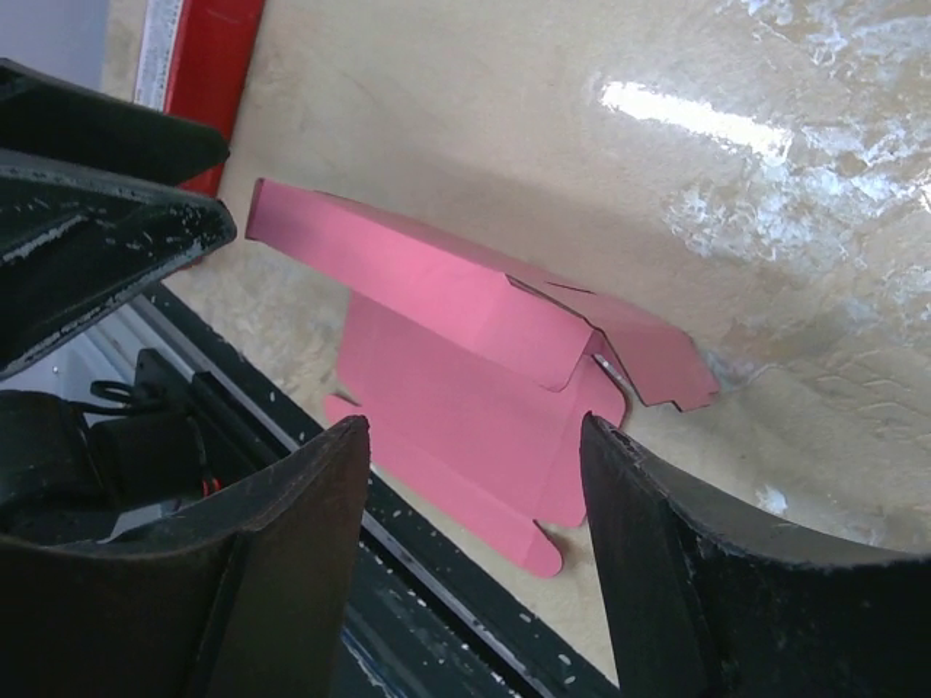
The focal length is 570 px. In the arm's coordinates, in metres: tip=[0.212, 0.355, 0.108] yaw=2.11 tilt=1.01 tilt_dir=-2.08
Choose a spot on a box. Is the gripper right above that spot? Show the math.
Box: pixel (451, 335)
Where the gripper would land: (622, 394)
Offset right in the image ≈ -0.014 m
Offset up in the image ≈ 0.023 m
Image right, in the arm's axes = (cos(yaw), sin(yaw)) = (cos(2.11), sin(2.11)) = (-0.513, 0.858)
Image up, in the arm's axes = (-sin(yaw), cos(yaw)) = (-0.858, -0.513)
Move = offset right · image right + offset up · image up = -0.014 · (-0.513, 0.858) + 0.023 · (-0.858, -0.513) = (-0.013, -0.024) m
New position = tip + move = (0.212, 0.355) + (-0.013, -0.024) = (0.199, 0.331) m
Length of the move = √((-0.013)² + (-0.024)²) = 0.027 m
Lined up (within 0.02 m)? 0.027 ≥ 0.02, so no
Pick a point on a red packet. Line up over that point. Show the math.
Red packet: pixel (205, 58)
Where the gripper would land: (622, 394)
Offset right in the image ≈ -0.241 m
Offset up in the image ≈ 0.183 m
Image right, in the arm's axes = (cos(yaw), sin(yaw)) = (cos(2.11), sin(2.11)) = (-0.513, 0.858)
Image up, in the arm's axes = (-sin(yaw), cos(yaw)) = (-0.858, -0.513)
Move = offset right · image right + offset up · image up = -0.241 · (-0.513, 0.858) + 0.183 · (-0.858, -0.513) = (-0.033, -0.301) m
New position = tip + move = (0.212, 0.355) + (-0.033, -0.301) = (0.179, 0.054) m
Length of the move = √((-0.033)² + (-0.301)²) = 0.303 m
Lined up already (within 0.02 m)? 0.303 ≥ 0.02, so no
